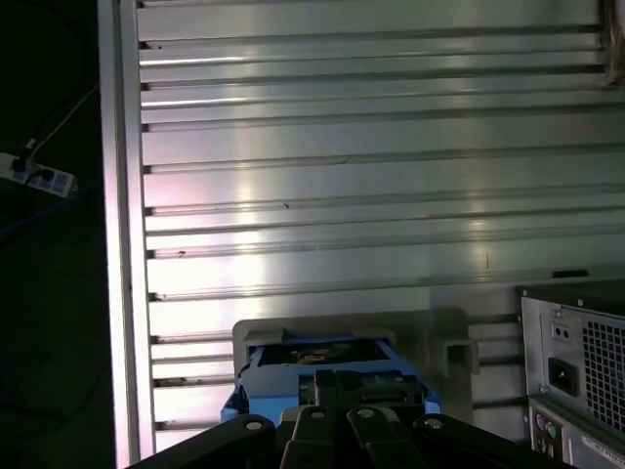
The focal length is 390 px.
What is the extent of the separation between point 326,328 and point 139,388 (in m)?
0.182

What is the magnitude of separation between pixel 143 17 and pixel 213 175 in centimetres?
16.7

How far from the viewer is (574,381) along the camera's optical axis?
12.18 inches

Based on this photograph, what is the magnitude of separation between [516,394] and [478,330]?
0.070 m

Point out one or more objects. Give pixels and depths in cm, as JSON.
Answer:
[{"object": "disk", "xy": [304, 355], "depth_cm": 29.2}, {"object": "holder", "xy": [342, 327], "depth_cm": 35.9}]

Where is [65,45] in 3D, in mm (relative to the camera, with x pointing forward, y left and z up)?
(1193, 764, 608)

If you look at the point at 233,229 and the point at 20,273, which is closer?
the point at 233,229

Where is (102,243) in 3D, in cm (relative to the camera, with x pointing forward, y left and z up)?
(116.5, 63.2, -1.1)

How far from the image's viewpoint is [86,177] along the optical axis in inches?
46.09

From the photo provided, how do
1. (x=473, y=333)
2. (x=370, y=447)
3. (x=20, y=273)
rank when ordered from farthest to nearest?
(x=20, y=273)
(x=473, y=333)
(x=370, y=447)

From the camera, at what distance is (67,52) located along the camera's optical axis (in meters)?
1.192

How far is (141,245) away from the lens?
359 millimetres

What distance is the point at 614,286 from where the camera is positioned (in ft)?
1.043

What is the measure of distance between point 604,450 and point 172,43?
1.596ft

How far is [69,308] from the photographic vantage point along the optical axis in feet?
3.793

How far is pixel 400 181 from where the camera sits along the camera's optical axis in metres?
0.367

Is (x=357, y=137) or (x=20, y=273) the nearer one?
(x=357, y=137)

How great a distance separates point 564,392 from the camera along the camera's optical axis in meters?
0.319
